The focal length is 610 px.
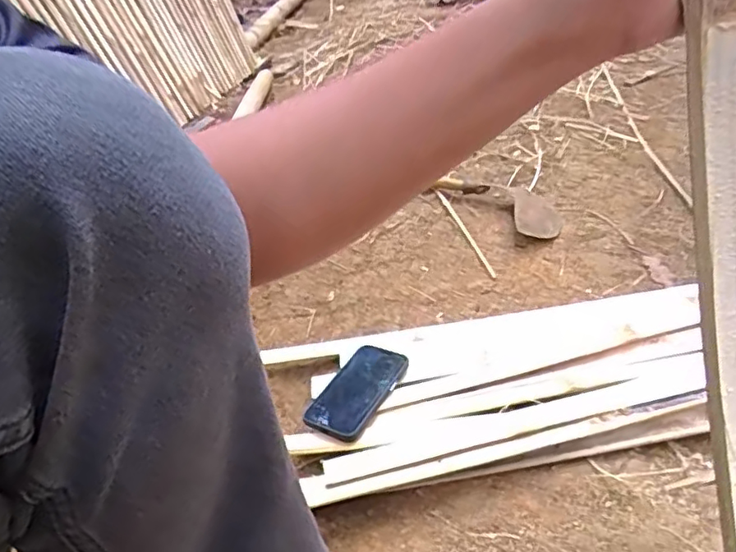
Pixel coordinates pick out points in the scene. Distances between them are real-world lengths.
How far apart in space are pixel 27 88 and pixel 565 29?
0.224m

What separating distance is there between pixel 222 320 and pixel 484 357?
0.589 m

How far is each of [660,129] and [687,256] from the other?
0.523 metres

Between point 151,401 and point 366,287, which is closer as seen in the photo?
point 151,401

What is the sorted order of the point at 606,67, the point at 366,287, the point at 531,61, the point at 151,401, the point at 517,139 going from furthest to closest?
the point at 606,67 > the point at 517,139 > the point at 366,287 > the point at 531,61 > the point at 151,401

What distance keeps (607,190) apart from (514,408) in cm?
60.4

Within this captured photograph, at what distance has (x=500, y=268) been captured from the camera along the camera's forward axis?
3.225 ft

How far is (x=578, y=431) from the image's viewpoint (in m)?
0.660

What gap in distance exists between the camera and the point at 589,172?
48.29 inches

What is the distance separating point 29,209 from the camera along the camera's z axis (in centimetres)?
18.2

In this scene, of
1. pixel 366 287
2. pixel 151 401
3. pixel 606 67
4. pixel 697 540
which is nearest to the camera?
pixel 151 401

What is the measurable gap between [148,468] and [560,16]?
26.8 cm

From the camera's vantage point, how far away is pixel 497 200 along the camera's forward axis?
1.165m

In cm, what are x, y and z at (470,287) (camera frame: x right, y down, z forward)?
(16.1, 1.9, 94.7)

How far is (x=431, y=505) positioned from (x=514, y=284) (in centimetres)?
40.8

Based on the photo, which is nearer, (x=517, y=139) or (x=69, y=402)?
(x=69, y=402)

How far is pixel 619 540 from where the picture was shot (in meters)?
0.573

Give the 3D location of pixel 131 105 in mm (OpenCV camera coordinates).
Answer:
(-83, -60, 217)

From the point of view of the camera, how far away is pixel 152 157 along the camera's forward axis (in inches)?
8.38

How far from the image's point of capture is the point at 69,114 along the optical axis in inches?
7.65

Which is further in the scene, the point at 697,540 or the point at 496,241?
the point at 496,241

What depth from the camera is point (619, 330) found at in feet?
2.567

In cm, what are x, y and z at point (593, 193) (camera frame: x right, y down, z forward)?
(43.2, -15.8, 114.3)
